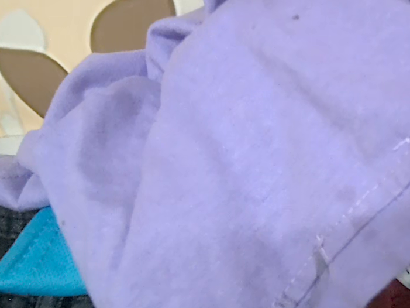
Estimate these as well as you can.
[request] Please tell me the depth of pixel column 356, row 36 as seen from the camera.
[reply] 12.0 cm
[request] how far pixel column 332, row 29 from pixel column 168, row 245
[reply] 8.2 cm
[request] Please compute the straight-line distance between pixel column 231, row 212 and pixel column 101, row 204.
[reply] 5.0 cm
[request] Estimate how far from the lens pixel column 101, row 204 is.
[reply] 14.7 cm
[request] Is distance camera to pixel column 231, row 212 smaller than 5 cm? (Y/N)
[reply] N
[request] From pixel column 134, row 163, how far is pixel column 356, row 36?
[reply] 9.1 cm
[request] How far back from the lens is pixel column 332, row 29?
[reply] 12.5 cm
